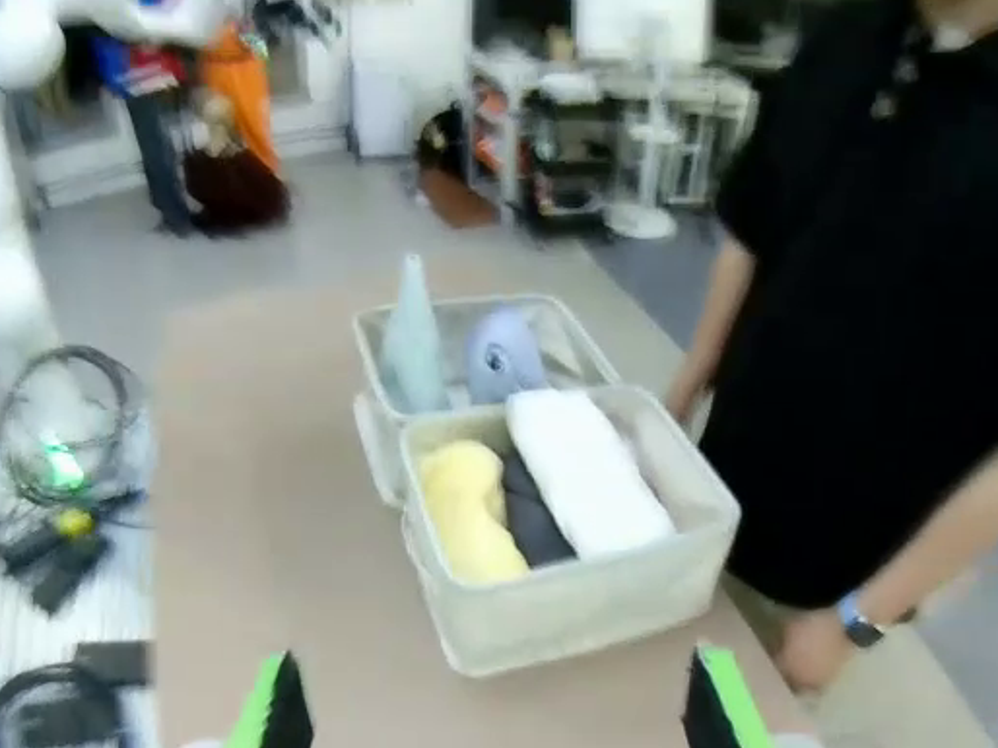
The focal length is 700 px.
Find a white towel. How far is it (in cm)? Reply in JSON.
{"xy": [604, 508], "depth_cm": 63.0}
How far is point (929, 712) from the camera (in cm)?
151.5
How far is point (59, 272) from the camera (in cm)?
305.4
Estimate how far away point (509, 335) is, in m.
0.811
